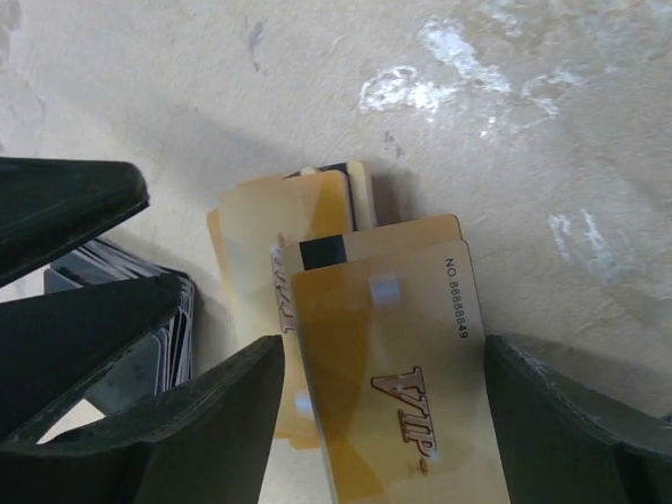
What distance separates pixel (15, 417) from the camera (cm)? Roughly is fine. 11 cm
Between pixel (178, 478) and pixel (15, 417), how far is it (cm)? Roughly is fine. 6 cm
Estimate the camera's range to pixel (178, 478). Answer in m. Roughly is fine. 0.08 m
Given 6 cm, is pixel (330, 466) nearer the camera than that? no
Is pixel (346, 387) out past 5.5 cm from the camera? yes
